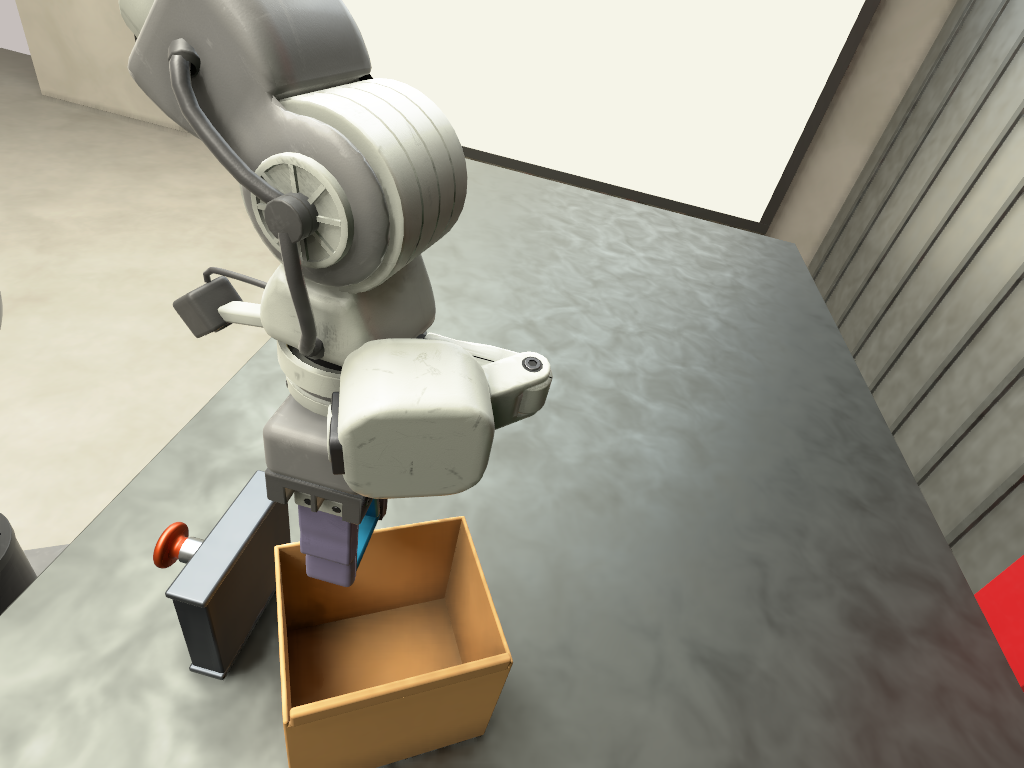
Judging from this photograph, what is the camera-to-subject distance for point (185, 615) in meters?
0.399

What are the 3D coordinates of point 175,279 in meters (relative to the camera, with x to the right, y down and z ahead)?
(-1.296, -0.402, 2.244)

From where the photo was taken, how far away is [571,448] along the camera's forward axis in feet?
2.368

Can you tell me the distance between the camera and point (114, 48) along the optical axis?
125.14 inches

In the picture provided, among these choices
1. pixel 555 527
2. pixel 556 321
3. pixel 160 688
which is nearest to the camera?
pixel 160 688

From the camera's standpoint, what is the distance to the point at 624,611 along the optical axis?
559 millimetres

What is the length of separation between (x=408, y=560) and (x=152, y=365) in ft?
5.774

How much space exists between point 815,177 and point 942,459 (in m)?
1.694

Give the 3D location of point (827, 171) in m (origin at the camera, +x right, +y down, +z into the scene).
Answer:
(1.565, -1.054, 2.891)

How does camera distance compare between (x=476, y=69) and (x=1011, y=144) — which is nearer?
(x=1011, y=144)

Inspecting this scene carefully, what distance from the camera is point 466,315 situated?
0.912m

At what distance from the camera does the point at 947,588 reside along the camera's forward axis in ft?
2.167

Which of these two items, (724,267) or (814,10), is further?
(814,10)

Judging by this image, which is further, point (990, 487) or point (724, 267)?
point (990, 487)

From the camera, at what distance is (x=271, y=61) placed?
0.615 ft

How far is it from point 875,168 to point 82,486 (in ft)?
10.783

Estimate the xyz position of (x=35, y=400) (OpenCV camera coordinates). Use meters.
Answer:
(-1.358, 0.047, 1.661)

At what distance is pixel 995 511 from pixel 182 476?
192.3cm

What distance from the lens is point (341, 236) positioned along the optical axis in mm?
201

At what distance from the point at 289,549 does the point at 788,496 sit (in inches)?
23.43

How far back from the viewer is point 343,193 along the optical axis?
0.639 ft

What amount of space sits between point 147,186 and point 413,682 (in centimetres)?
316.8

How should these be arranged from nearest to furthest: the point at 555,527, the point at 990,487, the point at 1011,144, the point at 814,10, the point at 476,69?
the point at 555,527
the point at 990,487
the point at 1011,144
the point at 814,10
the point at 476,69
